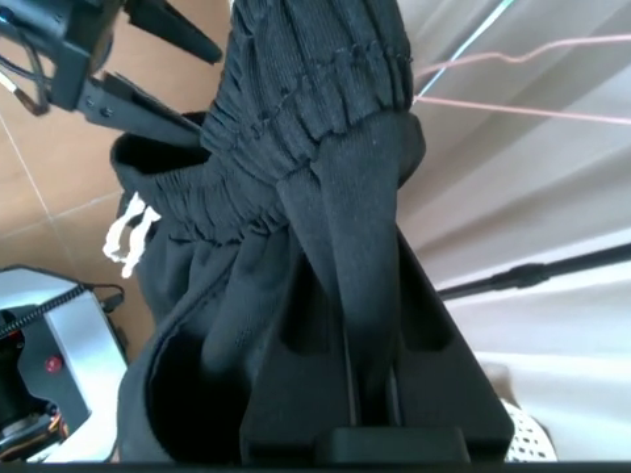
Prompt: Can you tell me whether the spot at [91, 168] or the spot at [199, 71] is closer to the camera?
1: the spot at [199, 71]
2: the spot at [91, 168]
Response: 2

Prompt: Give me the depth of the spot at [509, 393].
1: 1123 millimeters
2: 1633 millimeters
3: 2375 millimeters
Response: 1

Prompt: How far does the camera sit from the spot at [529, 83]?
1: 1107 millimeters
2: 702 millimeters
Response: 2

Prompt: Which of the two, the spot at [451, 132] or the spot at [480, 61], is further from the camera?
1: the spot at [480, 61]
2: the spot at [451, 132]
Response: 2

Prompt: Are the camera and the spot at [429, 230] separated by more than 3000 millimeters?
1: No
2: Yes
Response: 1

Prompt: distance the spot at [199, 71] and the spot at [91, 168]
1: 961 millimeters
2: 255 millimeters
3: 496 millimeters
4: 132 millimeters
Response: 3

Prompt: Please give distance of the spot at [529, 83] from the spot at [480, 61].
1: 42 millimeters
2: 61 millimeters
3: 90 millimeters
Response: 3

